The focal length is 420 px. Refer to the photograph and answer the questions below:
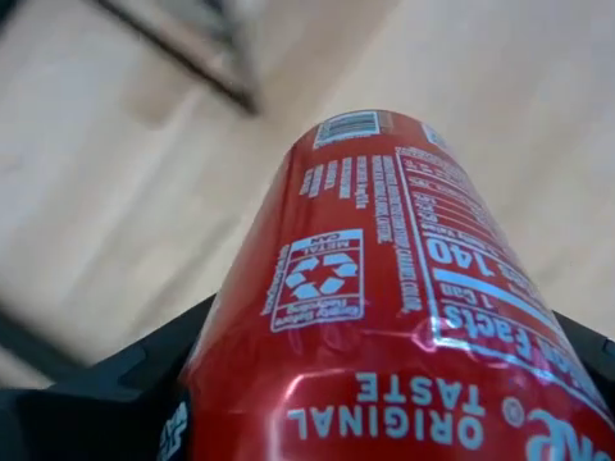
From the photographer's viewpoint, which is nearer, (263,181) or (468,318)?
(468,318)

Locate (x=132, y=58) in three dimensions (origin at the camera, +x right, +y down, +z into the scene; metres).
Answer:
(-0.141, -0.139, 0.333)

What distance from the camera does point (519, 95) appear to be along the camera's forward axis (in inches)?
13.79

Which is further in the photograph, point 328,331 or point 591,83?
point 591,83

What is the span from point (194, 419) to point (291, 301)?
2.3 centimetres

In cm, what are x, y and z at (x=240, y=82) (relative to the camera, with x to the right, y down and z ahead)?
(-5.5, -12.0, 33.8)

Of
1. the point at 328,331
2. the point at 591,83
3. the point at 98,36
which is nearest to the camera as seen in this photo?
the point at 328,331

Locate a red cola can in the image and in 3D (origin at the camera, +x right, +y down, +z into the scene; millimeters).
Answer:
(392,307), at (12, 11, 61)

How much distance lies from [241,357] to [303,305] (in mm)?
12

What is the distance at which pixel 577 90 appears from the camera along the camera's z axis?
1.157 feet

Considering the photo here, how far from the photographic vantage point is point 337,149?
0.107m

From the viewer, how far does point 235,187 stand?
34.1cm

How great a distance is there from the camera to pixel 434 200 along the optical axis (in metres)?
0.087

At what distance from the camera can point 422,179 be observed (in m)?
0.093

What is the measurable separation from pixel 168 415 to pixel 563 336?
65mm

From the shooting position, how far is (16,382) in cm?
32.6

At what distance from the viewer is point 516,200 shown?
0.353 m

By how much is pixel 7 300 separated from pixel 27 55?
0.198 m
